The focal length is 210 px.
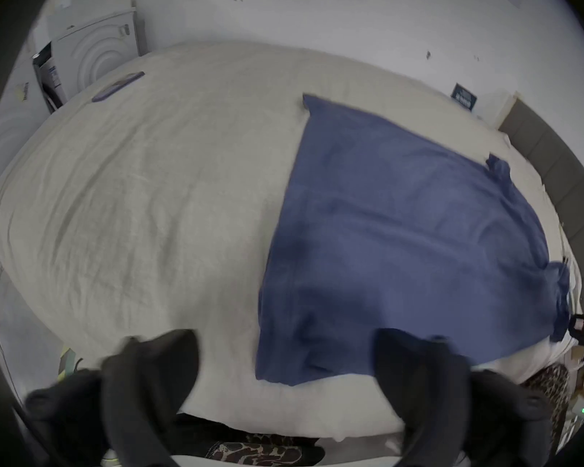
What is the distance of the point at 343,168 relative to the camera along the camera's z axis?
0.712ft

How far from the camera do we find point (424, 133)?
0.32 meters

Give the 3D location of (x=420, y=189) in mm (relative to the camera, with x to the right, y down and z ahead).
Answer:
(160, -55, 220)

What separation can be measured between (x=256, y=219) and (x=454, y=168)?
0.35m

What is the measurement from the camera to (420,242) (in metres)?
0.18

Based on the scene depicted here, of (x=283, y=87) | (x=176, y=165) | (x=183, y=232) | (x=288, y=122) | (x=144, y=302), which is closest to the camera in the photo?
(x=144, y=302)

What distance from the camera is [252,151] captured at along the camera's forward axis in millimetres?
210

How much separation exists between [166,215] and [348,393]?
0.20m

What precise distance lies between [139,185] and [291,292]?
0.18 metres

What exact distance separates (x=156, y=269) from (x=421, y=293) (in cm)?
22.7

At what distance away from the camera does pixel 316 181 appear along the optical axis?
200 mm

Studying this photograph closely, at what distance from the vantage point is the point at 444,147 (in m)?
0.31

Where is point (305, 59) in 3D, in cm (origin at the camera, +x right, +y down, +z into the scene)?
(4.8, -54.9, 49.2)

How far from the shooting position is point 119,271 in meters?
0.12

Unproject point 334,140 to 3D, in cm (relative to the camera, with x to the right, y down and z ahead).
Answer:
(5.5, -11.8, 24.0)

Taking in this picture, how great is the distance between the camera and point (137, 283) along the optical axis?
4.89 inches

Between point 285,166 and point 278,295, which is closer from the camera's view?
point 278,295

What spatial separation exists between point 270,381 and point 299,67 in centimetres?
59.6

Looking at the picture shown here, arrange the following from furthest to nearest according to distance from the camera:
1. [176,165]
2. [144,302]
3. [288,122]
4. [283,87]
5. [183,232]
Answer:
1. [283,87]
2. [288,122]
3. [176,165]
4. [183,232]
5. [144,302]

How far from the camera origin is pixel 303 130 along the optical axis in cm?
24.4

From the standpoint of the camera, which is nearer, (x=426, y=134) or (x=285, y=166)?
(x=285, y=166)

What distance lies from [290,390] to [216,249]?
0.380ft

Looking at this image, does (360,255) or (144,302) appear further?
(360,255)
